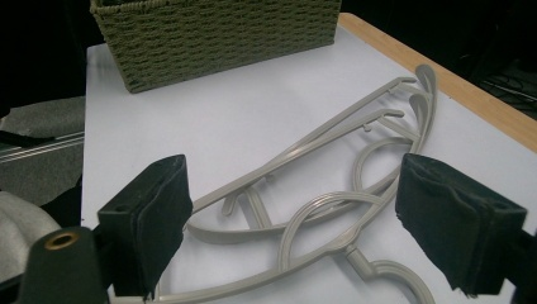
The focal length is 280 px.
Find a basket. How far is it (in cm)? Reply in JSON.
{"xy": [177, 41], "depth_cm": 39.6}
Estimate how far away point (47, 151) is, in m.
1.242
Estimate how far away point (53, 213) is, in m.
0.399
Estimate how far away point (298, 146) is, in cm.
31.3
